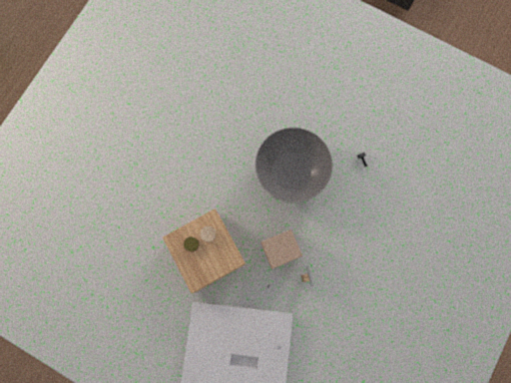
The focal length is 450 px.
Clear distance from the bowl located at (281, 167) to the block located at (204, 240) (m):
0.11
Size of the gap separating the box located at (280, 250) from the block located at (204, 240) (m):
0.05
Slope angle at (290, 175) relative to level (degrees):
0
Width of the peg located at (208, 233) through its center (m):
0.03
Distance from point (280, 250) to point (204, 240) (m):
0.16
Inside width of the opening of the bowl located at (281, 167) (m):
0.16
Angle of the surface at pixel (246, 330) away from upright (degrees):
90
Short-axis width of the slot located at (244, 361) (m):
0.02
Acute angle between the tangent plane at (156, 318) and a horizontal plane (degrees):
0
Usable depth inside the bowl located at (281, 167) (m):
0.06
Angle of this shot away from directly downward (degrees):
11
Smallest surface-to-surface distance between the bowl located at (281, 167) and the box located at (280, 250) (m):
0.05
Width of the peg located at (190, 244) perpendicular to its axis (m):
0.03
